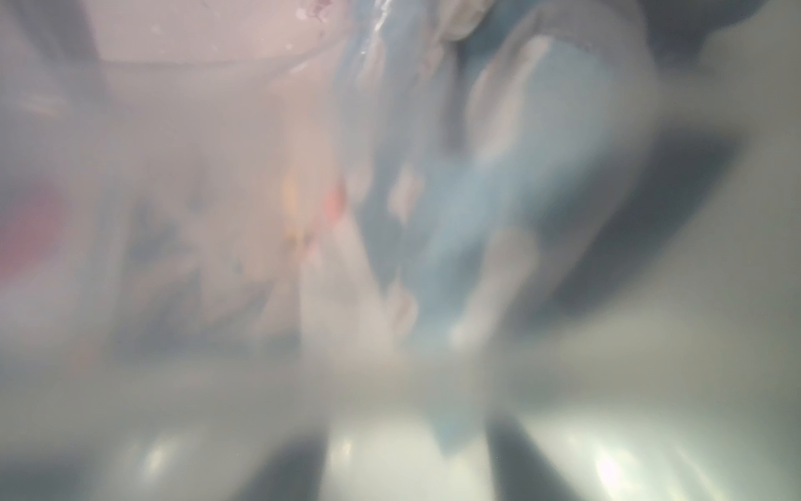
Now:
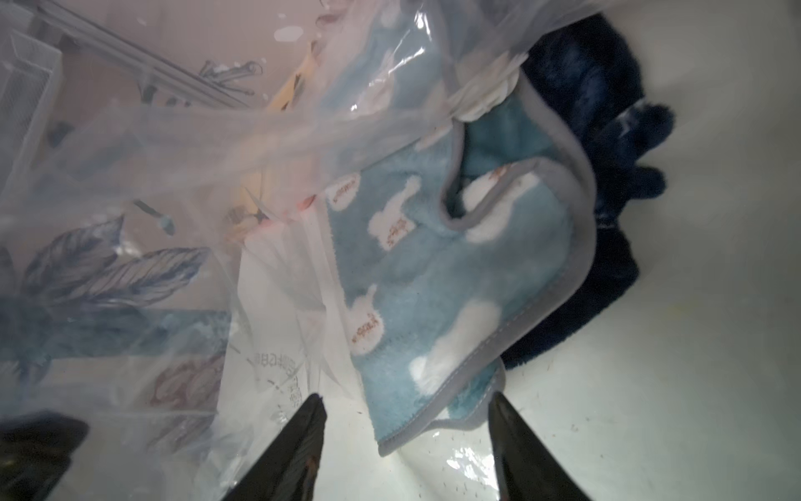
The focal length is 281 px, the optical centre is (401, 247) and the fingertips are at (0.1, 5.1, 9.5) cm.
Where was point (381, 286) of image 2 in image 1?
[405, 263]
